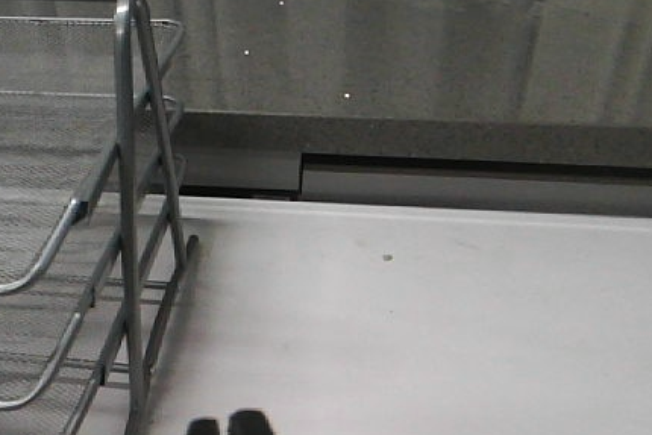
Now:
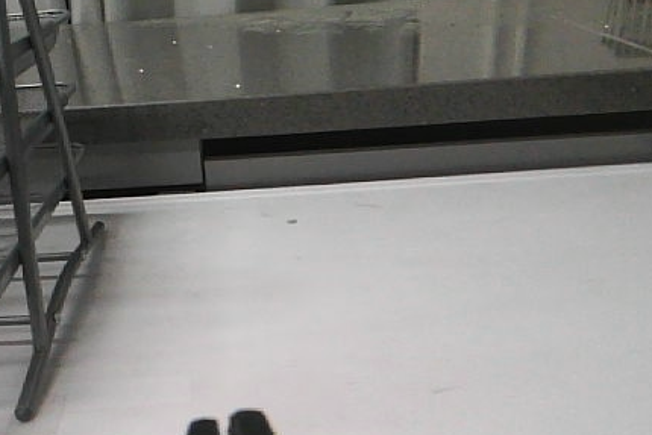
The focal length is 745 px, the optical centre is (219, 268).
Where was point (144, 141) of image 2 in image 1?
[245, 148]
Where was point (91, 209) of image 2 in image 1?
[187, 212]
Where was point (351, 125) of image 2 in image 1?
[462, 154]
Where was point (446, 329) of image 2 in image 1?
[535, 434]
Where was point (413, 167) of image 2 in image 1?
[520, 200]
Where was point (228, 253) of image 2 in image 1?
[319, 293]
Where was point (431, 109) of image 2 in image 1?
[551, 148]
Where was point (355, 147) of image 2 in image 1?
[462, 173]
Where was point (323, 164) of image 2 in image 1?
[426, 187]
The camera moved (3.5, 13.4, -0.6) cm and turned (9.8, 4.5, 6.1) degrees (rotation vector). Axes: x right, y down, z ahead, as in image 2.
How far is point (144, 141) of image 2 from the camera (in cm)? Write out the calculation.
In image 1: (245, 148)
Lens distortion: small
Without the rotation = (245, 148) rotated by (-9.8, -4.5, -6.1) degrees = (180, 277)
Shift in y = 277 - 141 = 136 px
Pixels from centre = 277 - 268 = 9 px
Depth = (focal length * move down - pixels from centre * move ahead) / shift = (745 * 13.4 - 9 * (-0.6)) / 136 = (9983 - (-5.4)) / 136 = 9988.4 / 136 = 73.4 cm
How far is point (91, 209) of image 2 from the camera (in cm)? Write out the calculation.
In image 1: (187, 212)
Lens distortion: small
Without the rotation = (187, 212) rotated by (-9.8, -4.5, -6.1) degrees = (129, 347)
Shift in y = 347 - 209 = 138 px
Pixels from centre = 347 - 268 = 79 px
Depth = (focal length * move down - pixels from centre * move ahead) / shift = (745 * 13.4 - 79 * (-0.6)) / 138 = (9983 - (-47.4)) / 138 = 10030.4 / 138 = 72.7 cm
